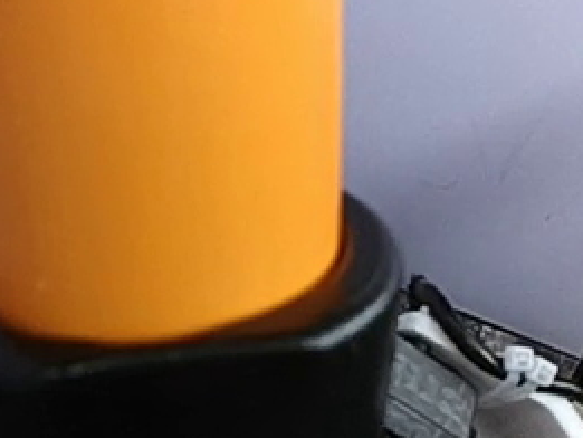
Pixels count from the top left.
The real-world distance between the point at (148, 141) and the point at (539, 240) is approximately 820 mm.
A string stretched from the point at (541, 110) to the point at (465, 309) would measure 257 mm.
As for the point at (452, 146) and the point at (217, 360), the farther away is the point at (452, 146).
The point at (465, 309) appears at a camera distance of 884 mm.
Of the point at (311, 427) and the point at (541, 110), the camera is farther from the point at (541, 110).
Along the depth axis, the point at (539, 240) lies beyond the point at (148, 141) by 770 mm.
